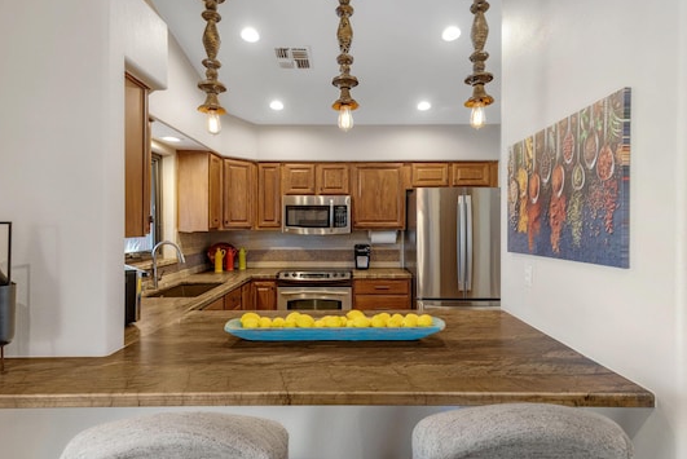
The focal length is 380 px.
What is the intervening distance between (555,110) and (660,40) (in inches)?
19.6

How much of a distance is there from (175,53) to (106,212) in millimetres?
2145

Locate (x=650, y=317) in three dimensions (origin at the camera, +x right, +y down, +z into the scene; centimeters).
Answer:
(83, 24, 103)

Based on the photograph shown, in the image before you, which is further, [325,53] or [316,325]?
[325,53]

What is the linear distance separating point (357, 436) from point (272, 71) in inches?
122

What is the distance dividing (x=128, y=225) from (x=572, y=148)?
5.51ft

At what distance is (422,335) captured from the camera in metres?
1.40

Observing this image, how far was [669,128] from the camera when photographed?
0.97 meters

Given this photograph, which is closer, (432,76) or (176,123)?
(176,123)

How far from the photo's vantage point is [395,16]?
2786mm

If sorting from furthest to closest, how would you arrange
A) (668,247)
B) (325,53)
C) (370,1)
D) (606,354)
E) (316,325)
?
(325,53) > (370,1) > (316,325) > (606,354) > (668,247)

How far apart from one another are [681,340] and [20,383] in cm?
172

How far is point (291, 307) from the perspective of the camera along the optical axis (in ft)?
12.8

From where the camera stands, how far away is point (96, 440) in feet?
2.23

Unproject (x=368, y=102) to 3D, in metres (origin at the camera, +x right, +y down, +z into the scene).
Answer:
(0.25, -1.32, 3.96)

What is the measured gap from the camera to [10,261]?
121cm

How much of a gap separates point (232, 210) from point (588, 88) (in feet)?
11.4

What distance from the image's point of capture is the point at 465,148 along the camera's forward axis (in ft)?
14.3

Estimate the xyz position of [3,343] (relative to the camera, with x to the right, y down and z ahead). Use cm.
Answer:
(-99, 33, 112)

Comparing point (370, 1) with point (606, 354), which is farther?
point (370, 1)

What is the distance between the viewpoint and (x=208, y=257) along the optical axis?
14.3 feet

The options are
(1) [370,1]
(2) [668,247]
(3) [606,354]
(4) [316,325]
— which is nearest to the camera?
(2) [668,247]

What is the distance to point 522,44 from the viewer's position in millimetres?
1788
